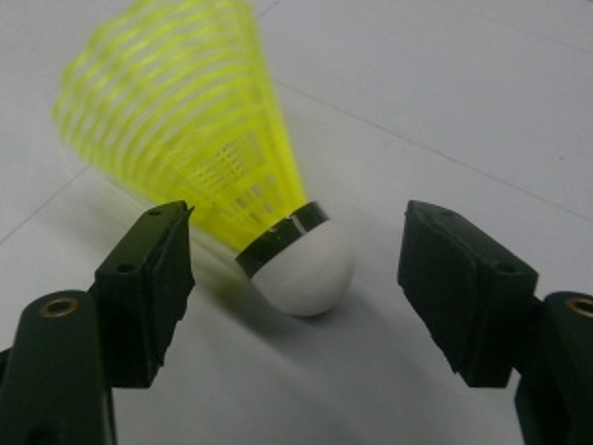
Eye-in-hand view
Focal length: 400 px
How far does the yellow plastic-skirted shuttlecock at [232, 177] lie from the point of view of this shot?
Maybe 97 millimetres.
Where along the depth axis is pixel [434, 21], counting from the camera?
Depth: 202 millimetres.
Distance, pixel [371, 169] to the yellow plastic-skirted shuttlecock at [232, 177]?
approx 65 millimetres
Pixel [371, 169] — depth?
It's roughly 145 millimetres from the lens.
